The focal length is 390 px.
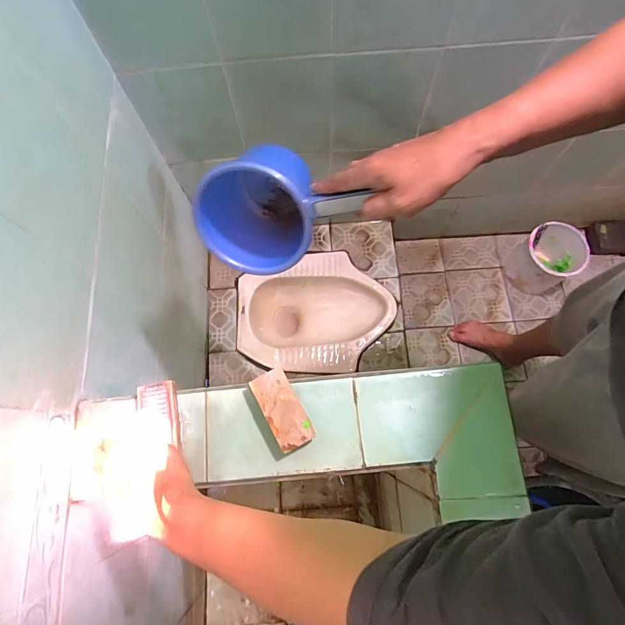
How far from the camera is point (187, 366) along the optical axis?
1020mm

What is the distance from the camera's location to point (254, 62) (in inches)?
28.70

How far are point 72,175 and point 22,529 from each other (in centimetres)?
48.1

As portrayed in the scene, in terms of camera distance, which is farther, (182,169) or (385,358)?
(385,358)

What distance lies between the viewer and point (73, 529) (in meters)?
0.527

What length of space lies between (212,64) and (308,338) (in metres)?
0.838

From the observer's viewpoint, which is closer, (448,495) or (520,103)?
(520,103)

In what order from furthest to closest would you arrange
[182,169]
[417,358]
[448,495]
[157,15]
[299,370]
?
[417,358]
[299,370]
[182,169]
[157,15]
[448,495]

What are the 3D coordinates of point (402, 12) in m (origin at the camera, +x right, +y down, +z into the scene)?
(0.151, -0.507, 0.654)

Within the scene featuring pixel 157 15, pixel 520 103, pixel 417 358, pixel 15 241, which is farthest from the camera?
pixel 417 358

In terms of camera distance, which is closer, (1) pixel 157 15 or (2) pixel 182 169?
(1) pixel 157 15

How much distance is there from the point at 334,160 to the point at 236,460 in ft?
2.565

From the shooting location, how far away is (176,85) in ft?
2.562

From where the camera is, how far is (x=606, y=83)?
12.92 inches

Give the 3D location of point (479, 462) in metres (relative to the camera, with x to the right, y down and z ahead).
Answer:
(0.226, 0.203, 0.525)

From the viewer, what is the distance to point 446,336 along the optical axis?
1348mm

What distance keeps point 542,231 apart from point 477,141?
1122mm

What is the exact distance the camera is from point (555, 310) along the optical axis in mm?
1360

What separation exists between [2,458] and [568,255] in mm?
1529

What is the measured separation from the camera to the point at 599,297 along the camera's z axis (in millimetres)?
751

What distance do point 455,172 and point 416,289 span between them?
1092 mm

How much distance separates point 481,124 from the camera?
33.3cm

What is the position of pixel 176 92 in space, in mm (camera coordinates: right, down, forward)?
(-280, -454, 797)
